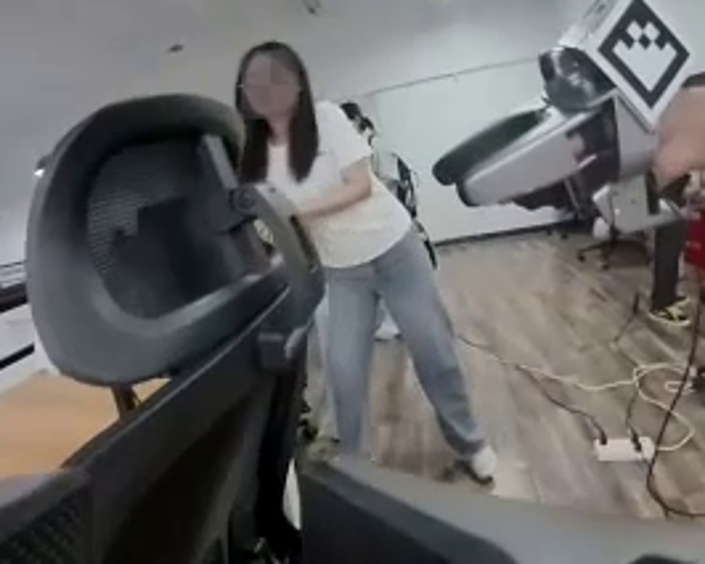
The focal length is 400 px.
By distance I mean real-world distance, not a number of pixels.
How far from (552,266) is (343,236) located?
10.176 feet

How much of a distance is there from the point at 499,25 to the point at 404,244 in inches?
183.22

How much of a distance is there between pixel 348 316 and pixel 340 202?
45.3 centimetres

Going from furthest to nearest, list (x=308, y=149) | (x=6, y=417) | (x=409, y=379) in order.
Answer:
(x=409, y=379)
(x=308, y=149)
(x=6, y=417)

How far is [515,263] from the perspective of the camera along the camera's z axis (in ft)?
13.590

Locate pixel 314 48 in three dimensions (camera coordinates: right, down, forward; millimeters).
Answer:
(-308, -2943, 4746)

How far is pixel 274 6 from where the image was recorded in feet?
14.011

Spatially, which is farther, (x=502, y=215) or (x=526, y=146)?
(x=502, y=215)

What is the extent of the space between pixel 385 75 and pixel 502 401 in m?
4.208

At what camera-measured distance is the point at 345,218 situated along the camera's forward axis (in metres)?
1.316

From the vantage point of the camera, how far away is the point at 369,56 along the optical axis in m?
4.777

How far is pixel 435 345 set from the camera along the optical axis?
1.440 metres

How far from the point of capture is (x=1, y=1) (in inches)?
77.16

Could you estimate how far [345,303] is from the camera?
4.942 feet

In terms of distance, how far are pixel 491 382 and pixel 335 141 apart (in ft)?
4.835

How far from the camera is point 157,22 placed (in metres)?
3.539

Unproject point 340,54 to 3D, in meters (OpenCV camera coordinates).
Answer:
(0.013, -2.830, 4.770)

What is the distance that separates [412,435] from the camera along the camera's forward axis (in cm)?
178.2

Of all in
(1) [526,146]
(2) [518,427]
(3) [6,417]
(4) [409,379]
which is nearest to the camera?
(1) [526,146]

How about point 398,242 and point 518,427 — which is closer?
point 398,242

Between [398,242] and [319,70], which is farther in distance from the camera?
[319,70]

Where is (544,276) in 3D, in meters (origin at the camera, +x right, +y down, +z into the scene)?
(1.640, -0.039, 3.572)

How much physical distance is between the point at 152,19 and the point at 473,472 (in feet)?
15.549
